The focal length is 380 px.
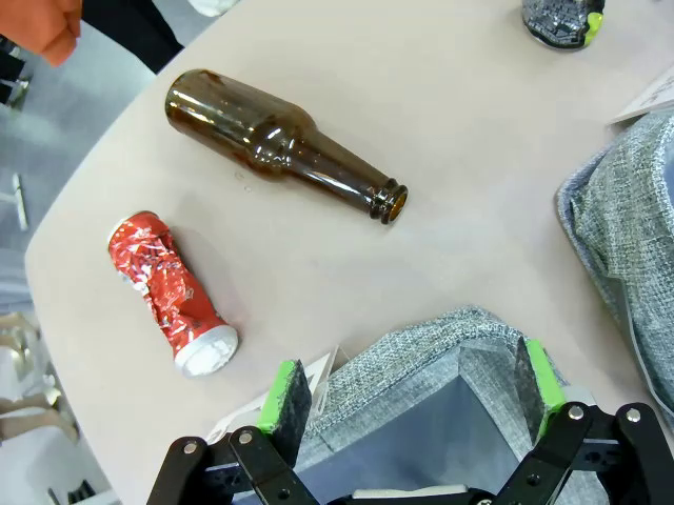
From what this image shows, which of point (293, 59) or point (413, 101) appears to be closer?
point (413, 101)

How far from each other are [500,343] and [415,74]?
192 mm

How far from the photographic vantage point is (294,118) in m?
0.22

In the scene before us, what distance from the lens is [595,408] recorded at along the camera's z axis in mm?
85

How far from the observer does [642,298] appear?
5.37 inches

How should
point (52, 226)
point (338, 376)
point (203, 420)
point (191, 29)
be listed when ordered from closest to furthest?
point (338, 376)
point (203, 420)
point (52, 226)
point (191, 29)

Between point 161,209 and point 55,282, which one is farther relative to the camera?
point 55,282

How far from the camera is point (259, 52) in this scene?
0.28m

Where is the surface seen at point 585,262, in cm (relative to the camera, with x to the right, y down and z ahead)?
(15.2, 0.3, 20.0)

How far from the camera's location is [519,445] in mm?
202

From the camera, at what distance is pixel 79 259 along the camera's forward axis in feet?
1.06

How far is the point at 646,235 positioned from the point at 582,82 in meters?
0.15

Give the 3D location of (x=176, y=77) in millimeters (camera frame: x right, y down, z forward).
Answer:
(-150, -169, 307)

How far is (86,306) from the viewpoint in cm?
31.5

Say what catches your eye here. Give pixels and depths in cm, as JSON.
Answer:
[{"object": "black can", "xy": [565, 20], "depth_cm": 18.8}, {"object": "brown bottle", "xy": [279, 142], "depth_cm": 22.1}, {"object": "crushed red can", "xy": [169, 291], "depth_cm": 24.6}]

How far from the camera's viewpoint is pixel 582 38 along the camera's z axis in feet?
0.65

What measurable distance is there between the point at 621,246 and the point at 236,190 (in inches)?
9.93

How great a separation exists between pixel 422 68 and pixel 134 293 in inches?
11.56
